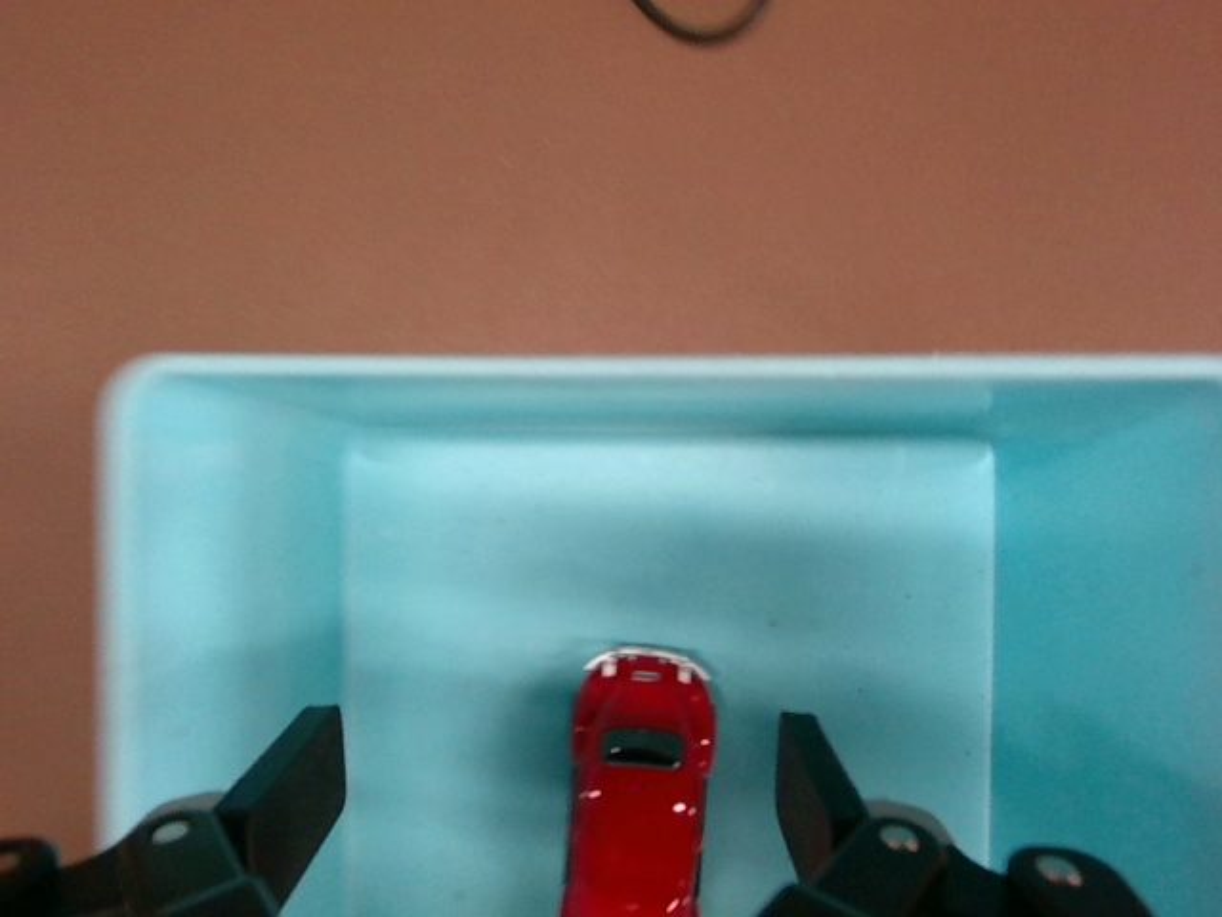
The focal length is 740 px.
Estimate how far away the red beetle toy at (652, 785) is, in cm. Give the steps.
Real span ≈ 3.8 cm
Opposite edges: (576, 781), (705, 789)
Span in the image = sqrt((705 - 576)^2 + (789 - 781)^2) = 129 px
Depth = focal length * real span / span in the image = 740 * 3.8 / 129 = 21.8 cm
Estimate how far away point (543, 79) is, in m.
0.25
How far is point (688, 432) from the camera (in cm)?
24.7
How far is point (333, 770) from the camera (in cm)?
14.5
